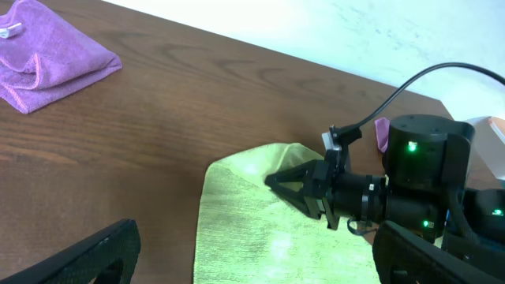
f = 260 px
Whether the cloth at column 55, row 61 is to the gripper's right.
No.

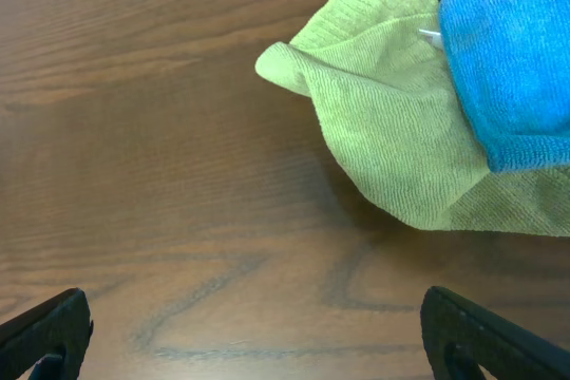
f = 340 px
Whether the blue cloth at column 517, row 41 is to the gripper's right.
Yes.

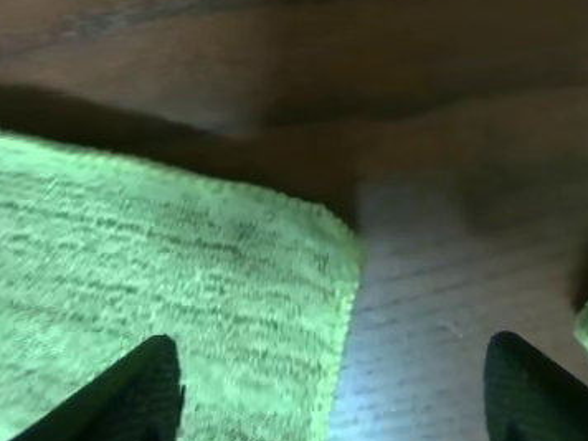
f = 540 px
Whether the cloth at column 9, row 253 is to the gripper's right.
No.

